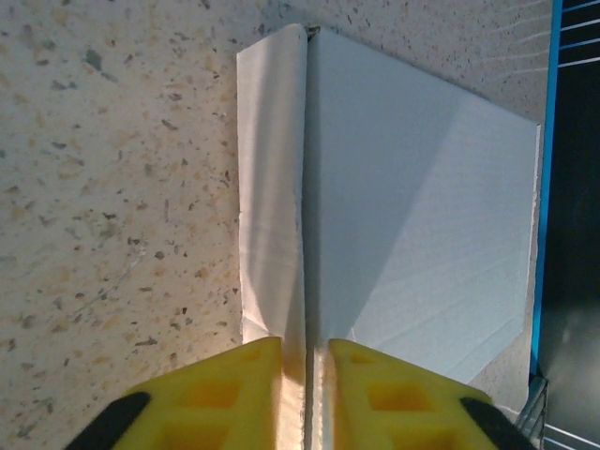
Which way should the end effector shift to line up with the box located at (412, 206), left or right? Right
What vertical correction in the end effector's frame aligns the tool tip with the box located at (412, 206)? 0.9 inches up
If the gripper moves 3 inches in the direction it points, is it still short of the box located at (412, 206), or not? No
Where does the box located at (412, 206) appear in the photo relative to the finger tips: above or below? Above
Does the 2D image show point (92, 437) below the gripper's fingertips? Yes
